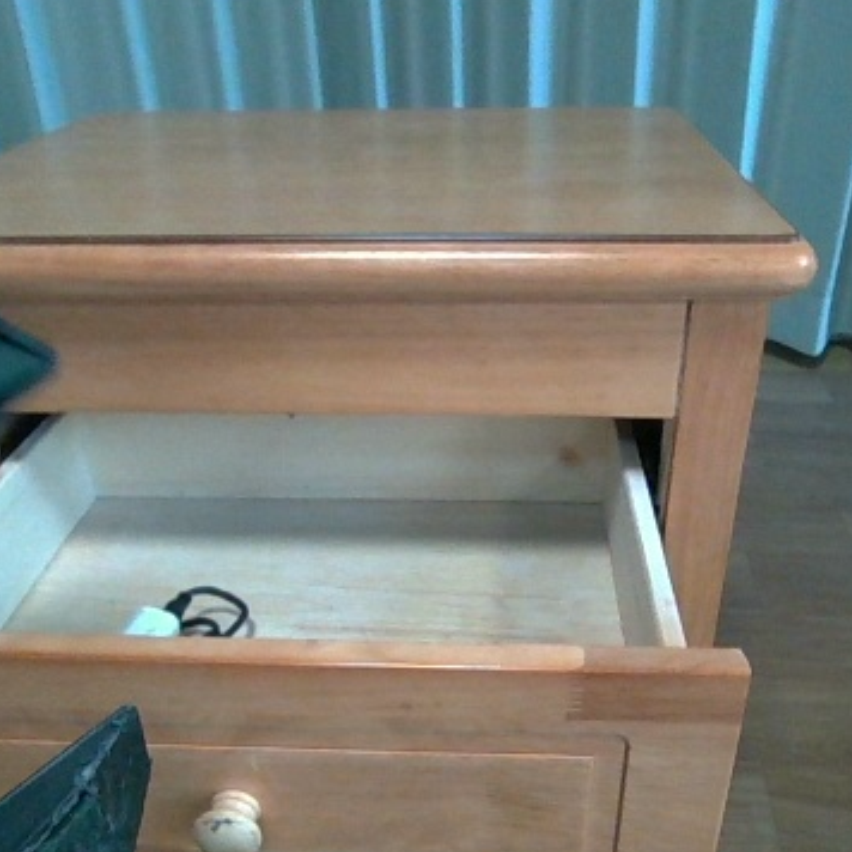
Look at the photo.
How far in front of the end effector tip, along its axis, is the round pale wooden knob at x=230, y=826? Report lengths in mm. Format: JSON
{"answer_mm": 165}
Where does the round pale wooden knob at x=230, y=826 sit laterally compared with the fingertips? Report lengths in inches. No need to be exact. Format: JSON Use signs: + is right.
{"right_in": -3}
